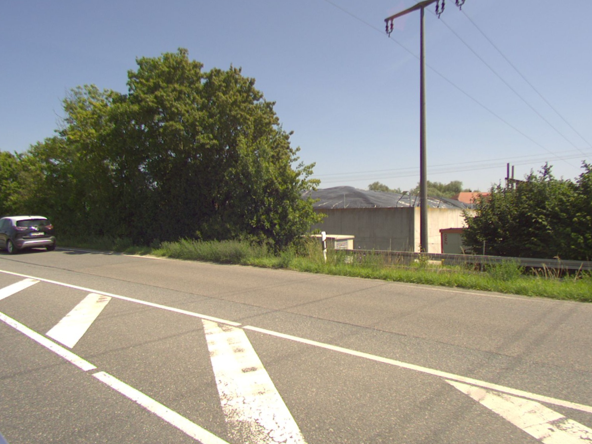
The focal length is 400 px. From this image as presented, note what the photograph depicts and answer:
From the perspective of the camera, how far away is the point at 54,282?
9636 mm

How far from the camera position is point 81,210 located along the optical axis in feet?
76.4

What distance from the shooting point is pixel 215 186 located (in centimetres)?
1576

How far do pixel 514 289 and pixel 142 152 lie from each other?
15143 millimetres

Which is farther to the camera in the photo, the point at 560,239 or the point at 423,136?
the point at 423,136

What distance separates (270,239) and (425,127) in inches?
381

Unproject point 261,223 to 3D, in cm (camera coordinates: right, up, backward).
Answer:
(-129, -3, -1480)

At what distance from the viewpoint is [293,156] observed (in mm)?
14654

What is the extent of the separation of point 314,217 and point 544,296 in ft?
25.4

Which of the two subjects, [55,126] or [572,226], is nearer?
[572,226]

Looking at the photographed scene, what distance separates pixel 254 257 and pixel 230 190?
4238 millimetres

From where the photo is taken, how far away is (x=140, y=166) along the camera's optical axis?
59.8 feet

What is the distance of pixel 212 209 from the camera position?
16.4 meters

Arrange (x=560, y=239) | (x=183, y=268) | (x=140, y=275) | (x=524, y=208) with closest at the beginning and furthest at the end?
(x=140, y=275) → (x=183, y=268) → (x=560, y=239) → (x=524, y=208)

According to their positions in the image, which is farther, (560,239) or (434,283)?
(560,239)

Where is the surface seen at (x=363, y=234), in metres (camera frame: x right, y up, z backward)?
(4.66, -0.81, -27.71)

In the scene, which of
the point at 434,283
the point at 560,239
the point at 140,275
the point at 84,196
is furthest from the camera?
the point at 84,196

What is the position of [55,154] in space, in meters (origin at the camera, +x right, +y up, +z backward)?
(-13.90, 3.79, -22.71)

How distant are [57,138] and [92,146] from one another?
20.4 feet

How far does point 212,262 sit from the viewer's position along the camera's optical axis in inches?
505

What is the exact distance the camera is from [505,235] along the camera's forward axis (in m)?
16.3

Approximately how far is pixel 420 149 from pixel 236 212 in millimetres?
9585

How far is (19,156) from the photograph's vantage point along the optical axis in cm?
3080
